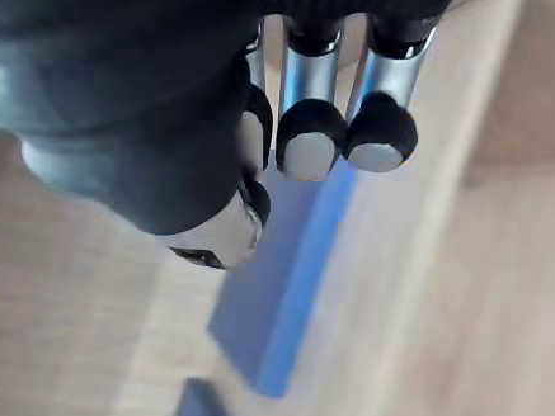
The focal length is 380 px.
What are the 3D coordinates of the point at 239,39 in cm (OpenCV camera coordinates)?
(-0.6, -2.8, 6.3)

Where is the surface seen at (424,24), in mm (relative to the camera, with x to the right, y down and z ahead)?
(38, -47, 102)

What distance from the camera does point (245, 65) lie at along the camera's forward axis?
7.2 centimetres

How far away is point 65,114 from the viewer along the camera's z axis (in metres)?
0.05

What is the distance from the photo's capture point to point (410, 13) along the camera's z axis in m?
0.08

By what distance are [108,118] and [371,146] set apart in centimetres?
7.9

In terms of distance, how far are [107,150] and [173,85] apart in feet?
0.05

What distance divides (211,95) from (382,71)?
7.3 cm

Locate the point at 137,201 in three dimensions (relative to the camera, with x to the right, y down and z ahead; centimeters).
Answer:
(-2.5, -0.1, 6.7)

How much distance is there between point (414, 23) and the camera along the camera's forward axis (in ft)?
0.33

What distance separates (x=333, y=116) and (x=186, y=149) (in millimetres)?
61

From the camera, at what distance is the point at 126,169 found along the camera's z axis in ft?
0.20

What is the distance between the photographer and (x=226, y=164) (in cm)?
7.3

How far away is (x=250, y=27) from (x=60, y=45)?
32 mm

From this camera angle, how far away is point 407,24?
10.1 cm

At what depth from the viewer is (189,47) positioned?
2.17 inches

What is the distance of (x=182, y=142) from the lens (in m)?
0.06
